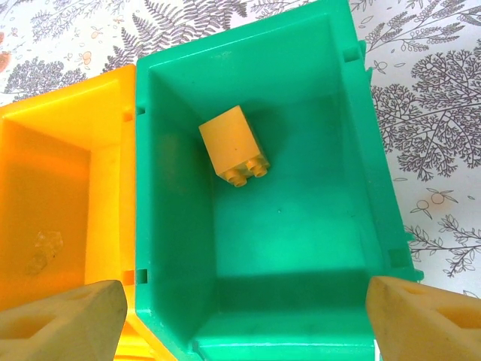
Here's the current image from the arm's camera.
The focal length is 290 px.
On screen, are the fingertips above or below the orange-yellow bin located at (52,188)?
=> Below.
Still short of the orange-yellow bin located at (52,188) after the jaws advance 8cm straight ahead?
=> Yep.
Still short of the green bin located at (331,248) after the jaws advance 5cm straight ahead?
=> Yep.
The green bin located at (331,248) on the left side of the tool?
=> Nope.
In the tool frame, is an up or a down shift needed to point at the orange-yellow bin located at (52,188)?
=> Down.
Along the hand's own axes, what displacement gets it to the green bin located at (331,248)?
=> 5.6cm right, 4.7cm down, 8.1cm forward.
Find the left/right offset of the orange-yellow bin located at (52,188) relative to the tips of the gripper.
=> 15.0cm left.
